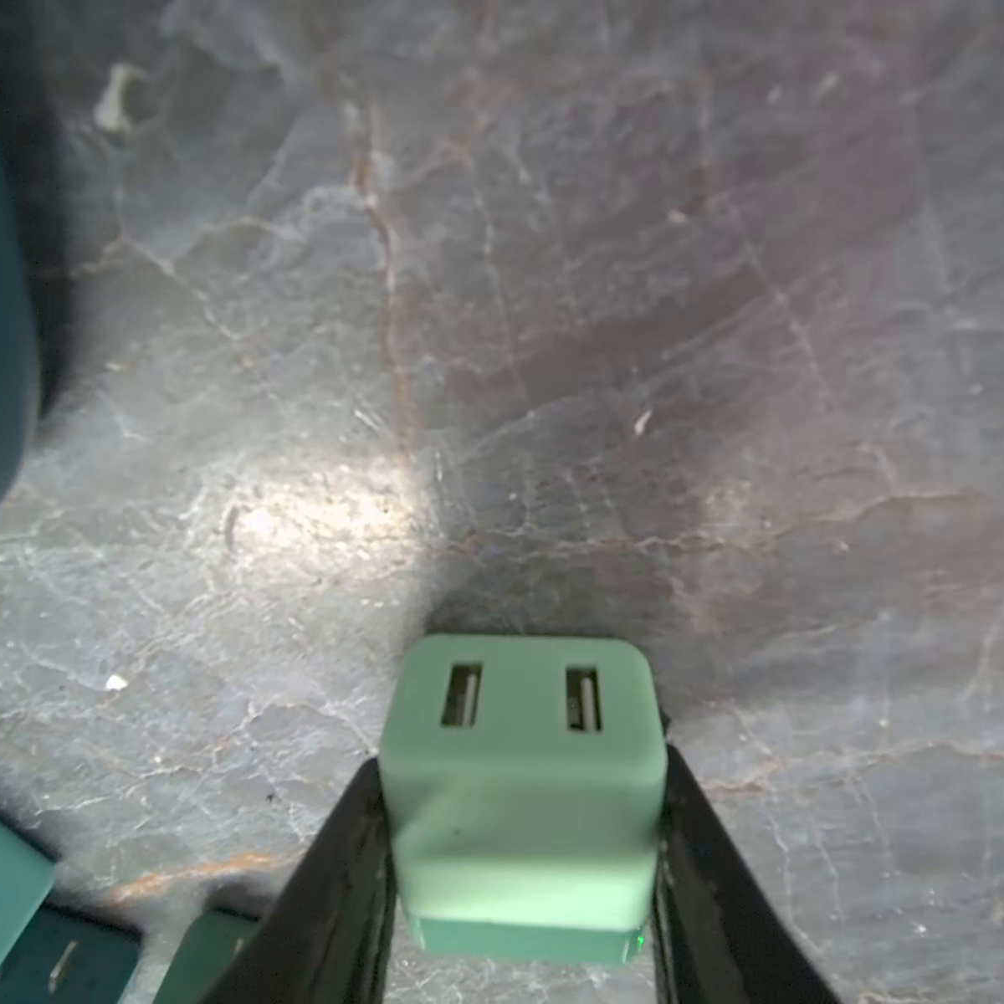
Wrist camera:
the pale green squarish plastic plug at pixel [521, 744] width (centimeters): 3.7
measured depth of the pale green squarish plastic plug at pixel [521, 744] (centimeters): 7.5
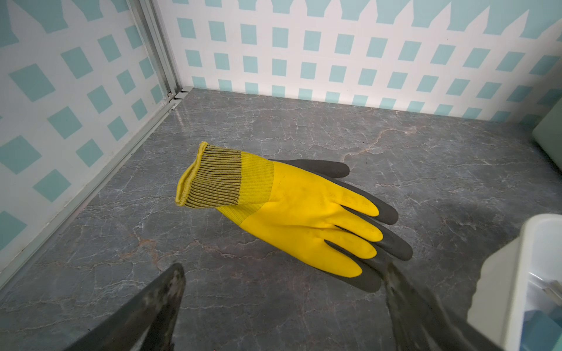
the yellow glove at pixel [284, 202] width (centimeters): 7.9
measured depth of the yellow glove at pixel [284, 202] (centimeters): 20.1
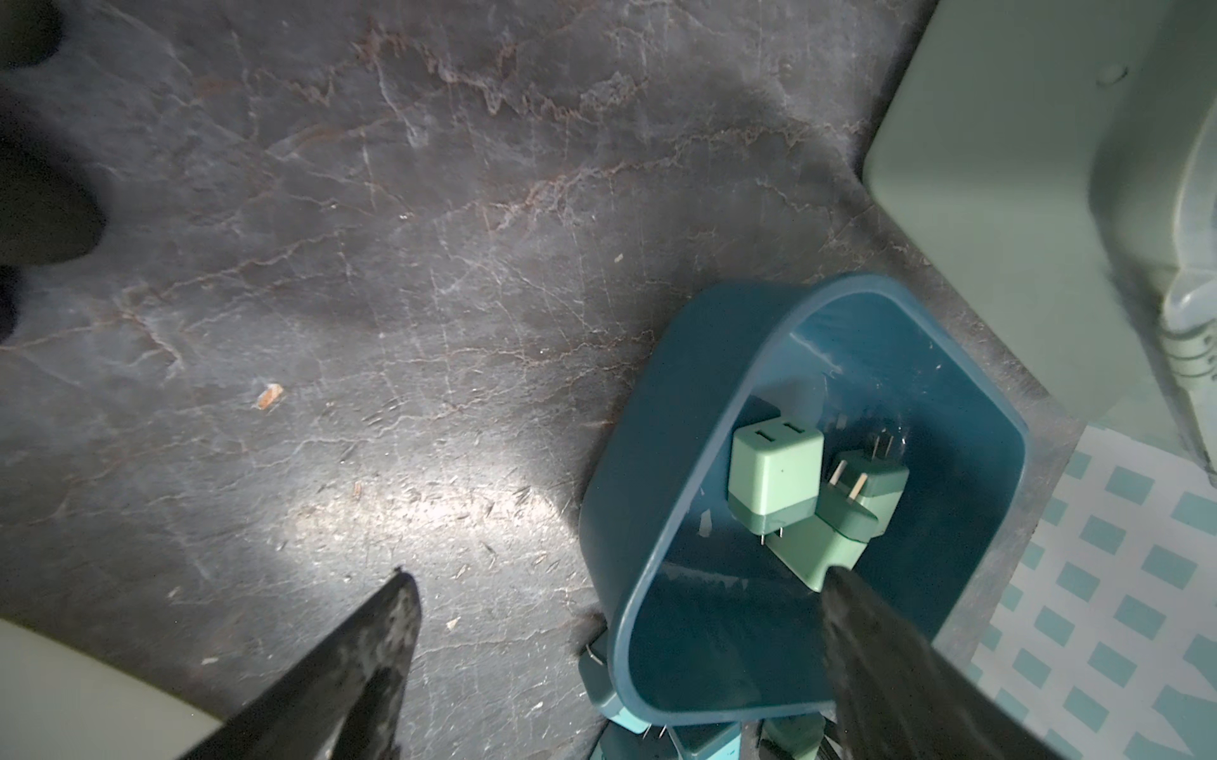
measured depth of the dark teal plastic tray at pixel [838, 352] (centimeters): 22.4
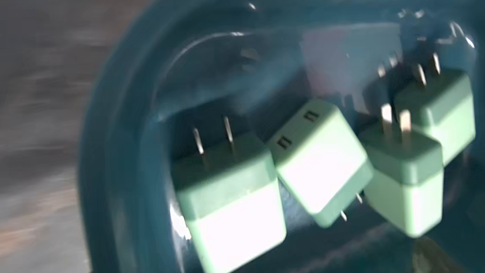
measured depth of the pale green squarish plastic plug at pixel [321, 161] (centimeters): 13.9
